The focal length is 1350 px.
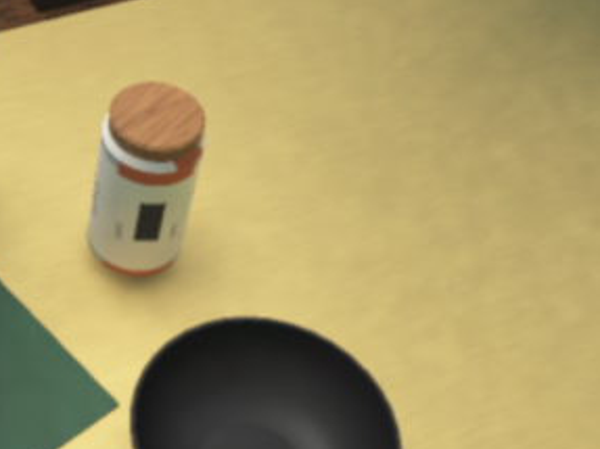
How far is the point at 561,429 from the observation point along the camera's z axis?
0.974m

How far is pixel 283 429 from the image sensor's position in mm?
918

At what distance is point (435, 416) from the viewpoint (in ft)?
3.142

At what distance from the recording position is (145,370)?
0.864 m

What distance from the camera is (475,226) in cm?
108.1

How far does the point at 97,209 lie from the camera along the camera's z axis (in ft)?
3.094

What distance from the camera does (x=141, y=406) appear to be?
0.865m

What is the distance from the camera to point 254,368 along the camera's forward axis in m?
0.924
